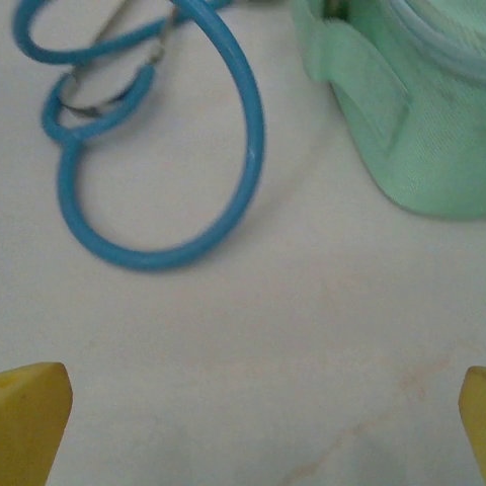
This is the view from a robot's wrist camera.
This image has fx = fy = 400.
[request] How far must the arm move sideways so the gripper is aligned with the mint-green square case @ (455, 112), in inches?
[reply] Roughly 2.7 in to the right for the mint-green square case @ (455, 112).
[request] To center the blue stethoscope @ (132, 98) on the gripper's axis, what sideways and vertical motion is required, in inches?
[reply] The alignment correction needed for the blue stethoscope @ (132, 98) in gripper coordinates is 2.9 in to the left and 1.8 in up.
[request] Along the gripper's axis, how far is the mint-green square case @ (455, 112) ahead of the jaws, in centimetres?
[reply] It's 8.3 cm.
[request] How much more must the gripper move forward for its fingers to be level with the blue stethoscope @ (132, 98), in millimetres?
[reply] I'd say 159 mm.
